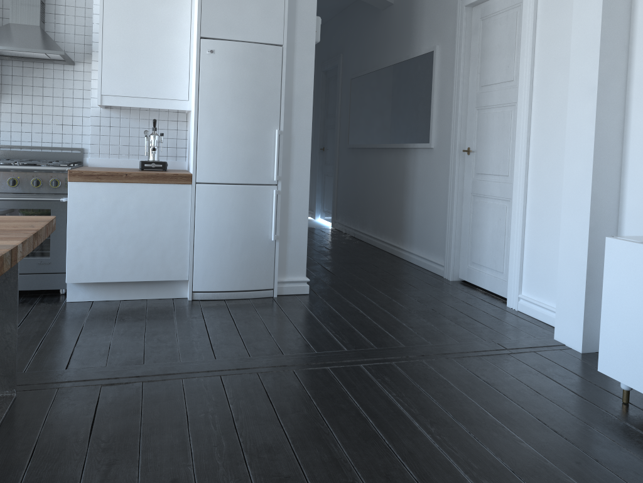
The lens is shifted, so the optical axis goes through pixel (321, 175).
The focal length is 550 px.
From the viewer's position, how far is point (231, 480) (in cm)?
177

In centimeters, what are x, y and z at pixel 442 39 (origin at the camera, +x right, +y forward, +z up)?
(111, 510, 125)

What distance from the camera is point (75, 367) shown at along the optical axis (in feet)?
8.54

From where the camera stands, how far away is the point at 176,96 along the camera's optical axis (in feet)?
13.3

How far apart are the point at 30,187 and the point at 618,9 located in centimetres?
376

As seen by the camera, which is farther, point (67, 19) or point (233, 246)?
point (67, 19)

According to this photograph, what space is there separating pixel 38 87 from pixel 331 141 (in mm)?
4746

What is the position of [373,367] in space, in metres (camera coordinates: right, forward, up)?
(0.26, 2.76, -0.96)

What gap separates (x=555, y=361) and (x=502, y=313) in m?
0.88

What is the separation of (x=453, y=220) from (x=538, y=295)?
1.16m

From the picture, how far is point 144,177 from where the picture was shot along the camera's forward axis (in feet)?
12.2

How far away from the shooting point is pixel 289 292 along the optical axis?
13.4 ft

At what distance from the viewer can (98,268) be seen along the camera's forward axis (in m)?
3.66

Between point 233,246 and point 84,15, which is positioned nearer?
point 233,246

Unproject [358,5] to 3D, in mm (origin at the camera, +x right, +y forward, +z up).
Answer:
(483, 7269, 2225)

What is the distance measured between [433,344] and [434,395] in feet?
2.28

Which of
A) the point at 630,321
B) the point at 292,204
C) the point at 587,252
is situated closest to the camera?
the point at 630,321

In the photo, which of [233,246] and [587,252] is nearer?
[587,252]

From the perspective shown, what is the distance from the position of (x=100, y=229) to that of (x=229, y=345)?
130 centimetres

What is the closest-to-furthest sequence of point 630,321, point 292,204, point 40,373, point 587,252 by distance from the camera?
point 630,321
point 40,373
point 587,252
point 292,204

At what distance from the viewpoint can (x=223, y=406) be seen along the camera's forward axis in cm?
227

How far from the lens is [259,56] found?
387cm

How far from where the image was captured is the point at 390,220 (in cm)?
610
